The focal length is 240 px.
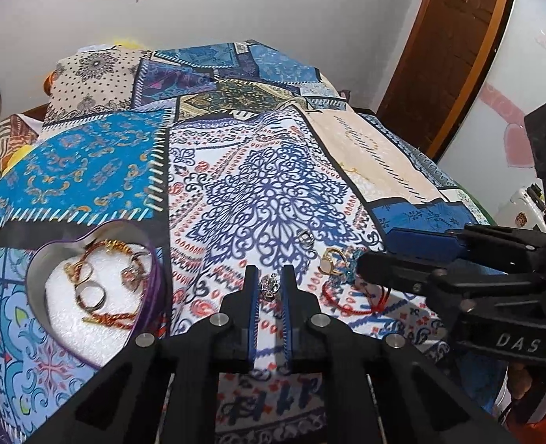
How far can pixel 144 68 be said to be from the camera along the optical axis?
0.423 m

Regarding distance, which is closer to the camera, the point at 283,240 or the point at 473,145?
the point at 283,240

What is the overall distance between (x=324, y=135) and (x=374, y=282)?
0.634 ft

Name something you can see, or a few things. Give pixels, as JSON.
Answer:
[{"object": "small silver crown-shaped ring", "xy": [269, 286]}, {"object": "wooden door", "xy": [456, 37]}, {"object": "heart-shaped tin", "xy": [38, 274]}, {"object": "red cord bracelet", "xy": [353, 303]}, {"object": "gold ring", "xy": [332, 263]}]

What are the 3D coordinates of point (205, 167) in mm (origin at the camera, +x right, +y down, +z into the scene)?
(-69, -55, 238)

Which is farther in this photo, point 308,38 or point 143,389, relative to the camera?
point 308,38

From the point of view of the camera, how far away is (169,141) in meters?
0.241

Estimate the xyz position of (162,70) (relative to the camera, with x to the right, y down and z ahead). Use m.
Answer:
(-0.267, -0.360, 0.455)

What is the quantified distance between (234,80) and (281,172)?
35.1 cm

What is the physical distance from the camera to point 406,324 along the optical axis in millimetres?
112

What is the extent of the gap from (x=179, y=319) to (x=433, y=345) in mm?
138

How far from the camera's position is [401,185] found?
25.5 cm

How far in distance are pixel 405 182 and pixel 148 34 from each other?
1405 millimetres

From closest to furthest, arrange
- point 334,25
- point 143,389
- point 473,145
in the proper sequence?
point 143,389 → point 473,145 → point 334,25

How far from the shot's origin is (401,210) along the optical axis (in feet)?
0.629

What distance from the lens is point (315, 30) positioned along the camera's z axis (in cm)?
123.2

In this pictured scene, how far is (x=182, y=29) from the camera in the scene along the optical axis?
945 mm

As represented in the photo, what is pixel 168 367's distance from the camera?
63 mm
